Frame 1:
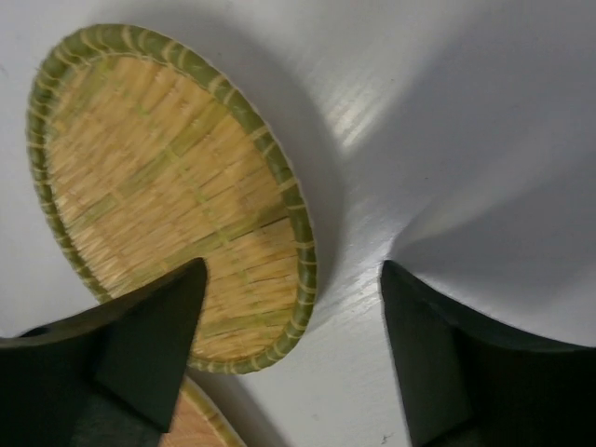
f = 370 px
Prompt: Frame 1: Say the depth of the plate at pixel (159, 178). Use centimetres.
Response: 17.3cm.

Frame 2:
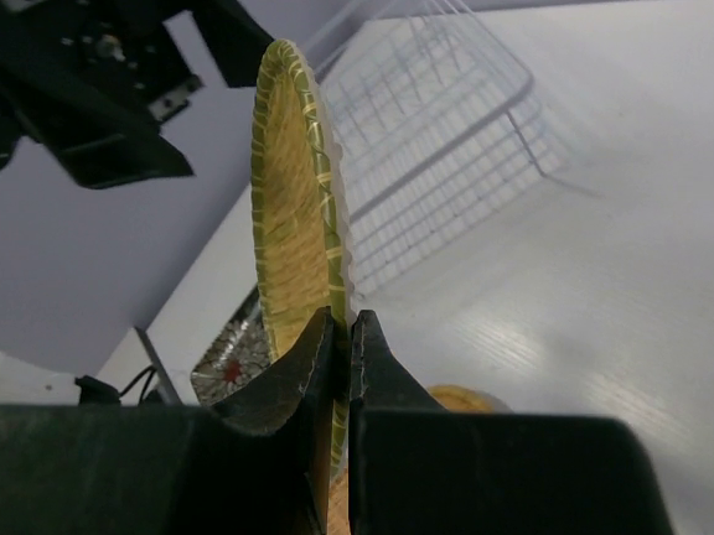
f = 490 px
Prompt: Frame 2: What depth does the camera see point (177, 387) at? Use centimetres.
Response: 72.5cm.

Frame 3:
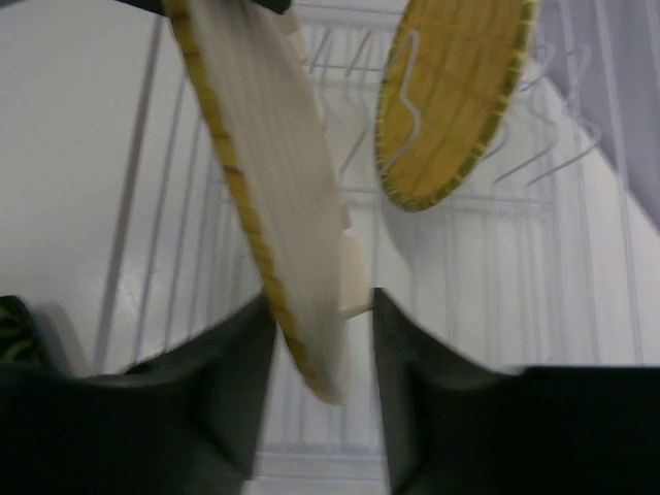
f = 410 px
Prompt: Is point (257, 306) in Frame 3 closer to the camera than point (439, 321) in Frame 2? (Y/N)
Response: Y.

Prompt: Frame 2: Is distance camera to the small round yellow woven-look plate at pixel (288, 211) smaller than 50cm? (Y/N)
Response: Y.

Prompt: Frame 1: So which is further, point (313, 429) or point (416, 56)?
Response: Point (313, 429).

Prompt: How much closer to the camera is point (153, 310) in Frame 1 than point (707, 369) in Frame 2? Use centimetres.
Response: 22.1cm.

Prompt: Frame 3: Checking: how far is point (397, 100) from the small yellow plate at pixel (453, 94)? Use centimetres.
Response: 7.6cm.

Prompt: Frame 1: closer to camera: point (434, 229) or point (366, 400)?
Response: Point (434, 229).

